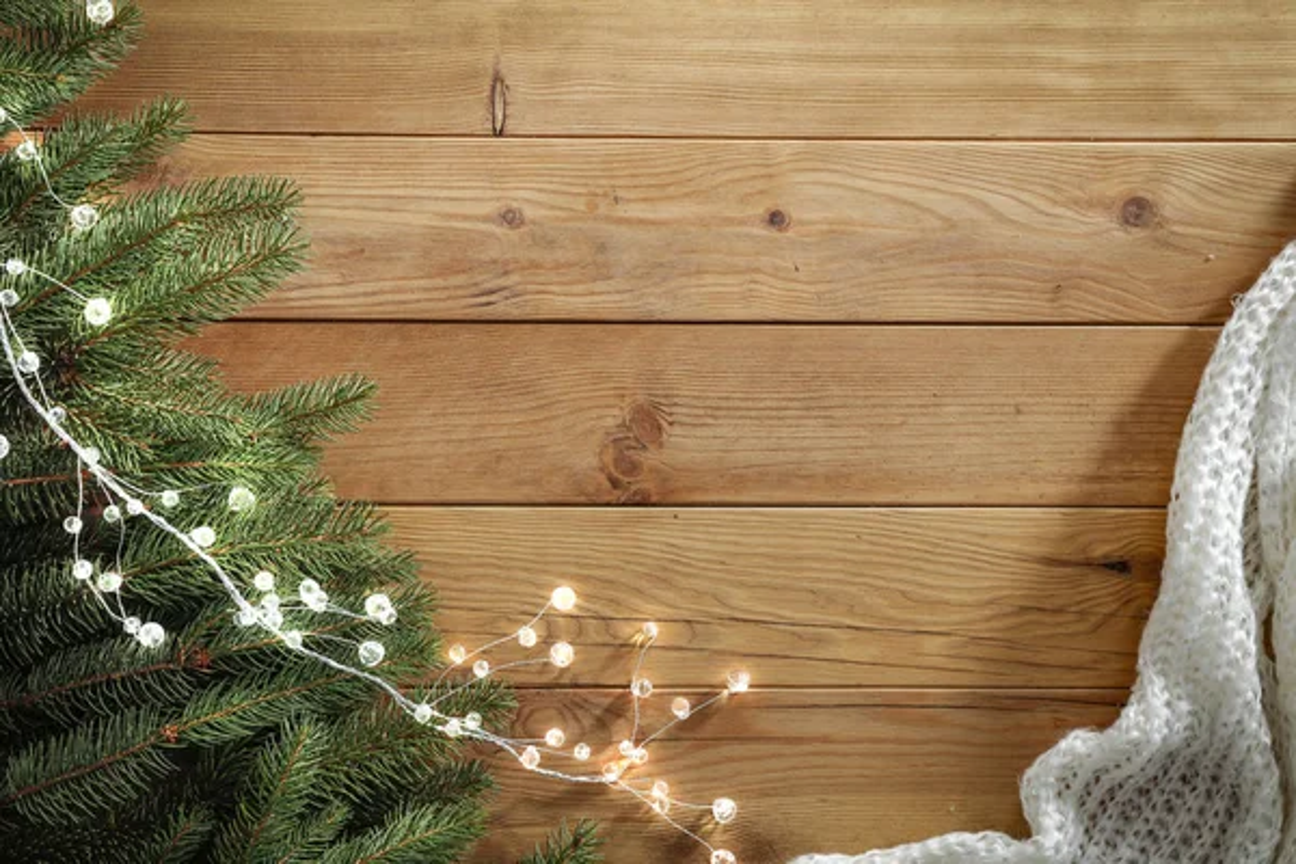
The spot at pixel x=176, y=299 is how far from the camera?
28.3 inches.

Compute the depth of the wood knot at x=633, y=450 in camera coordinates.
37.0 inches.

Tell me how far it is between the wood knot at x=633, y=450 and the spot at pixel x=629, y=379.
1.5 inches.

